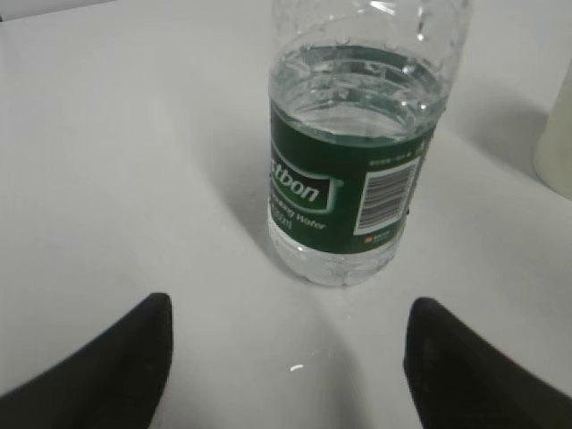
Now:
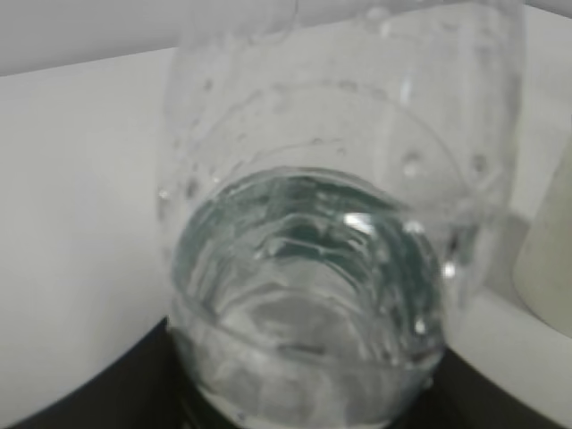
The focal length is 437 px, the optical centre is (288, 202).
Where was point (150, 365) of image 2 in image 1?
on the gripper
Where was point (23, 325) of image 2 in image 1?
[144, 178]
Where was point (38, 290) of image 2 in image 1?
[153, 159]
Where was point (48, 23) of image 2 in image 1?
out of view
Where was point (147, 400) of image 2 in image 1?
on the gripper
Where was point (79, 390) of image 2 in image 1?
on the gripper
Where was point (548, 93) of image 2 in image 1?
out of view
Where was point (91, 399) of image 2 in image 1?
on the gripper
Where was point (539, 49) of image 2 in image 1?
out of view
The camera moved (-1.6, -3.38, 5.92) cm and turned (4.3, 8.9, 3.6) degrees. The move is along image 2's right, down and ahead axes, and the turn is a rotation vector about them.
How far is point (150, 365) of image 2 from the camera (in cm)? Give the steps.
In image 1: it moves with the camera, so can't triangulate
Depth by eye ≈ 8.2 cm
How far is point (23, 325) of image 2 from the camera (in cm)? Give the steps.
In image 1: (144, 178)
Lens distortion: small
With the camera's turn undone = (144, 178) rotated by (-4.3, -8.9, -3.6) degrees = (64, 222)
Parallax in y = 222 - 325 = -103 px
Pixels from centre = 222 - 202 = 20 px
Depth = (focal length * move down - pixels from centre * move ahead) / parallax = (437 * (-3.38) - 20 * 5.92) / (-103) = (-1477.06 - 118.4) / (-103) = -1595.46 / (-103) = 15.5 cm
